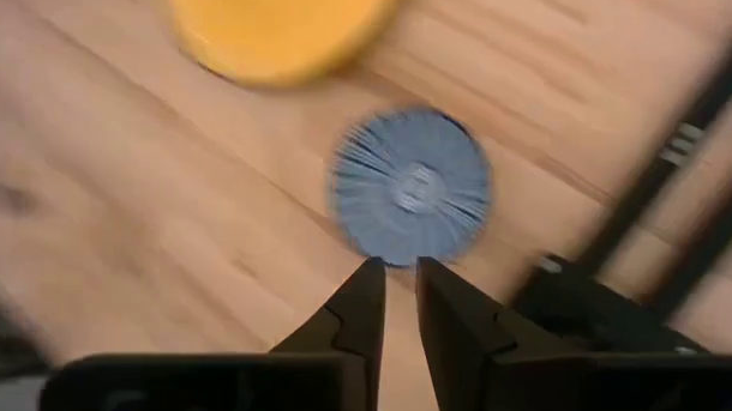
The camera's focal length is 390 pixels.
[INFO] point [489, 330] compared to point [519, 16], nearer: point [489, 330]
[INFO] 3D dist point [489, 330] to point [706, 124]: 12.7 inches
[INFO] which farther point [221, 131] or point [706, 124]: point [221, 131]
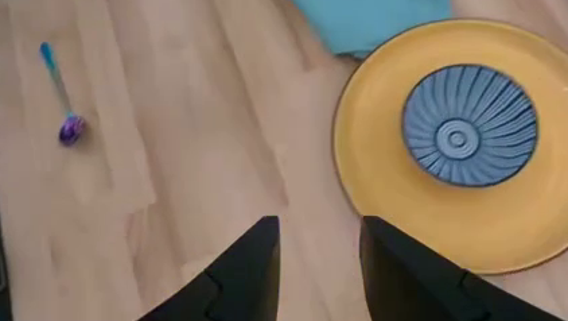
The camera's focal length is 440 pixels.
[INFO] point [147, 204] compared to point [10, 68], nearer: point [147, 204]
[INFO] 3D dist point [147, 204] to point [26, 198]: 6.3 inches
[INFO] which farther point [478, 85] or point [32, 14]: point [32, 14]
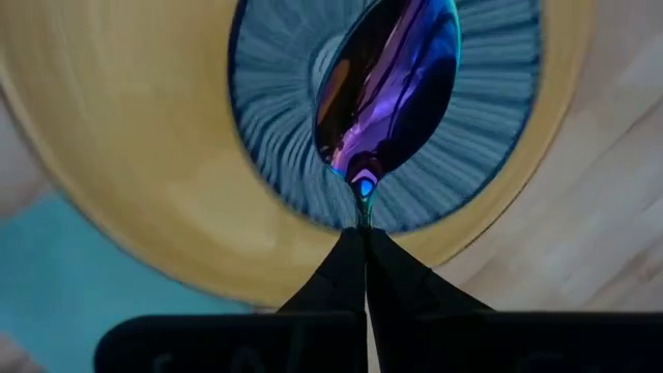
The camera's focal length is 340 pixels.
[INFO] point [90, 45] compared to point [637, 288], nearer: point [90, 45]
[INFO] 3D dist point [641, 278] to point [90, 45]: 18.1 inches
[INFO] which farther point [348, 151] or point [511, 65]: point [511, 65]
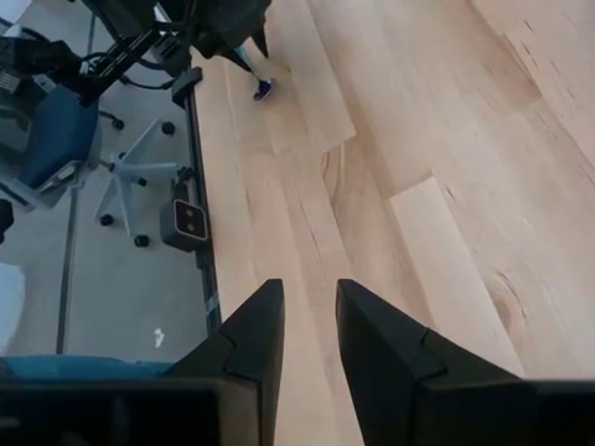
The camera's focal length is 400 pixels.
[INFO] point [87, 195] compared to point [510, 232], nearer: point [510, 232]
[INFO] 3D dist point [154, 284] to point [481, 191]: 71.8 inches
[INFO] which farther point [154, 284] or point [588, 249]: point [154, 284]
